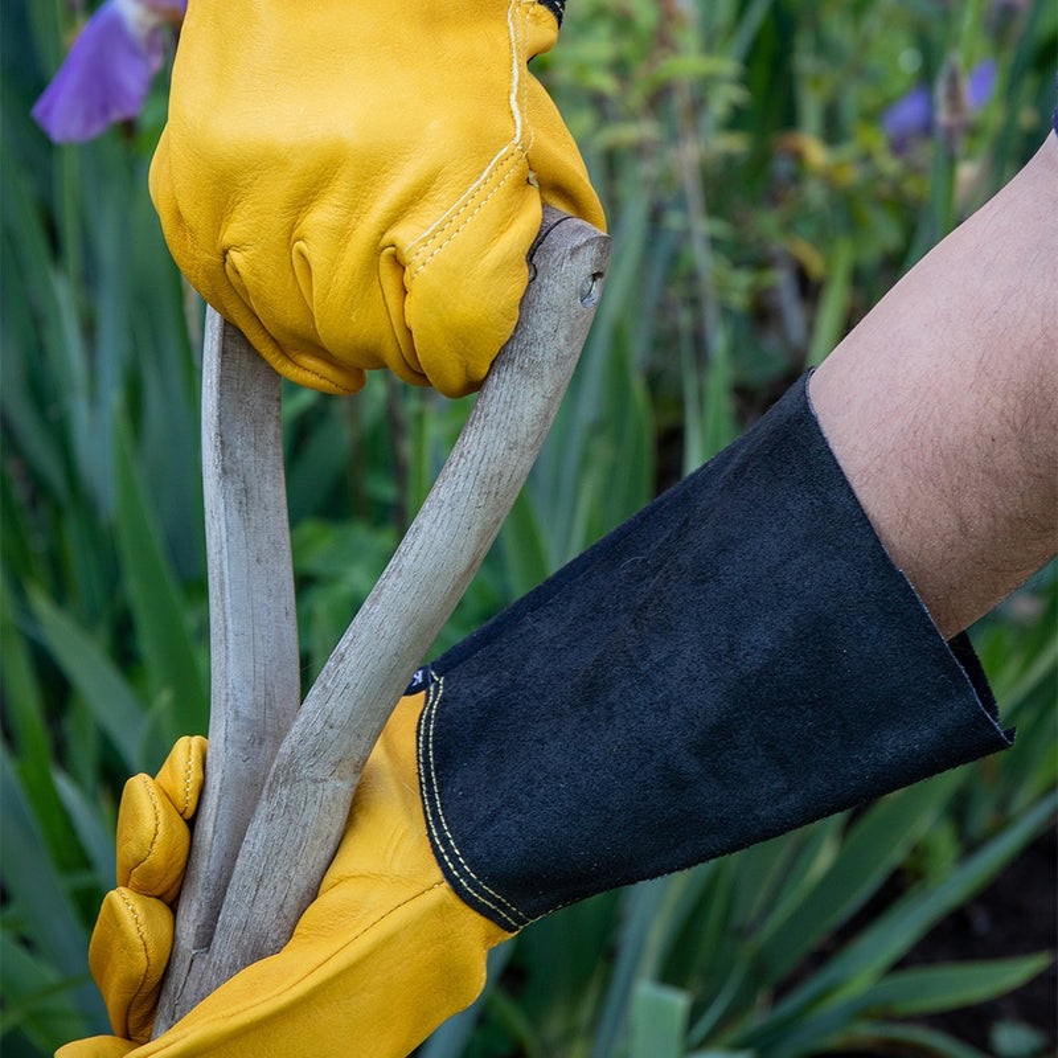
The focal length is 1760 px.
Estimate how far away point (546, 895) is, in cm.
54.0
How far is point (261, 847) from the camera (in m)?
0.540
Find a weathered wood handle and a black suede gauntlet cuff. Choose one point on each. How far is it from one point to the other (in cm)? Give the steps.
Weathered wood handle: at (400, 620), depth ≈ 51.9 cm
Black suede gauntlet cuff: at (693, 685), depth ≈ 50.7 cm
Offset in the image plane ≈ 8.8 cm
Depth offset = 51.9 - 50.7 = 1.2 cm
Straight-line distance = √(offset in the image plane² + depth offset²) = √(8.8² + 1.2²) = 8.9 cm
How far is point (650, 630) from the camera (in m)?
0.518
